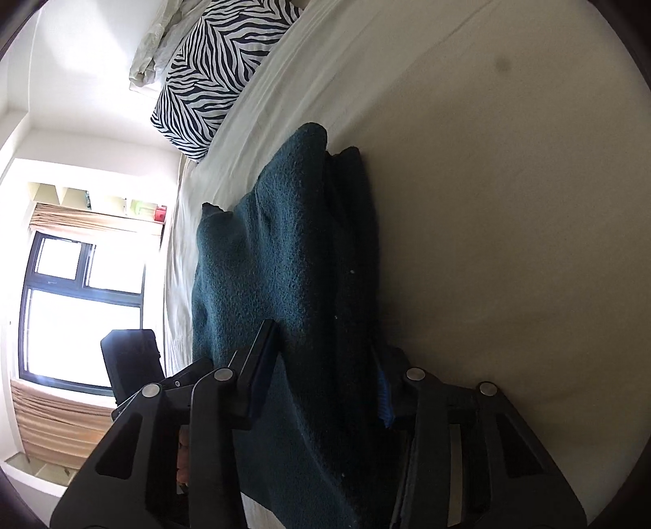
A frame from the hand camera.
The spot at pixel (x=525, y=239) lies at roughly 88 mm from the camera.
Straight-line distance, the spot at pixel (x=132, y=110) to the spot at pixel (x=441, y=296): 2649 mm.
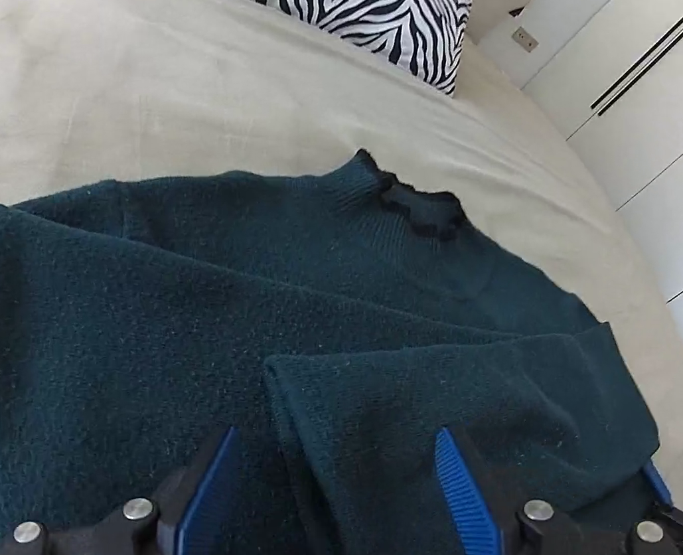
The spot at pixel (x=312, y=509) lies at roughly 137 mm from the camera.
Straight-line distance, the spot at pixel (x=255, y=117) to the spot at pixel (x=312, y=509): 256 mm.
